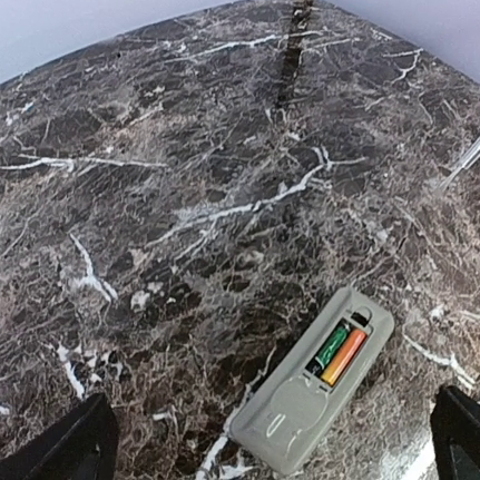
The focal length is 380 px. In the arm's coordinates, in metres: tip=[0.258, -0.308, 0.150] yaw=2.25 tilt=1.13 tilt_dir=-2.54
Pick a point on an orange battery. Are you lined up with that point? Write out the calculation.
Orange battery: at (356, 338)
Spot straight below the gripper: (239, 454)
Gap right in the picture: about 0.073 m
Gap up in the picture: about 0.072 m
Picture right, in the arm's axes = (cos(yaw), sin(yaw)) = (cos(2.25), sin(2.25)) = (-0.628, 0.778)
Picture up, in the arm's axes = (-sin(yaw), cos(yaw)) = (-0.778, -0.628)
Move = gap right * picture right + gap up * picture up = 0.073 * (-0.628, 0.778) + 0.072 * (-0.778, -0.628) = (-0.102, 0.012) m
Goal = tip + move = (0.258, -0.308) + (-0.102, 0.012) = (0.156, -0.296) m
Length of the move = sqrt((-0.102)^2 + 0.012^2) = 0.103 m
Lined up (within 0.02 m)? 0.103 >= 0.02, so no
